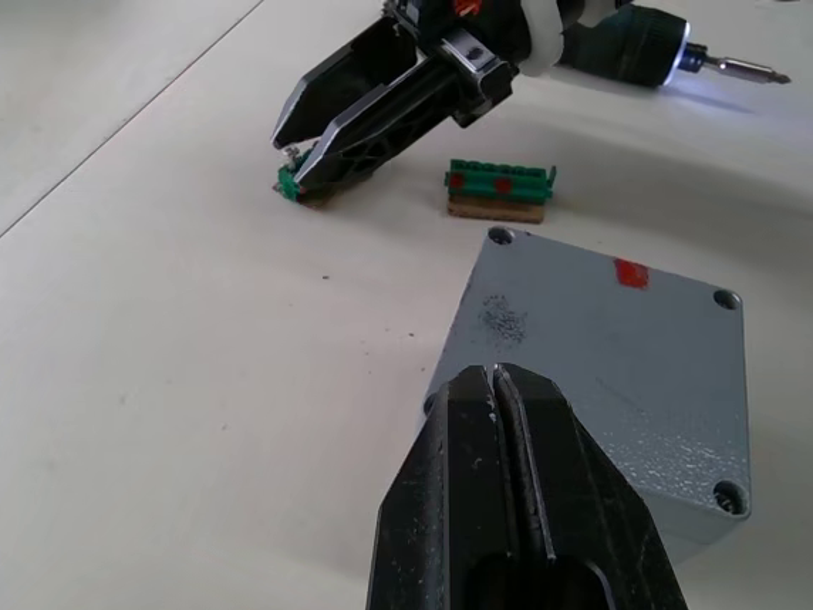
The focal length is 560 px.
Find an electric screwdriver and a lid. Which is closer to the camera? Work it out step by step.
Electric screwdriver: at (663, 56), depth ~ 32.1 cm
Lid: at (607, 356), depth ~ 14.7 cm
Compare the depths: 14.7 < 32.1
Closer to the camera: lid
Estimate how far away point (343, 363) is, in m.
0.202
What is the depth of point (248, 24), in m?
0.340
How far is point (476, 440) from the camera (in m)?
0.069
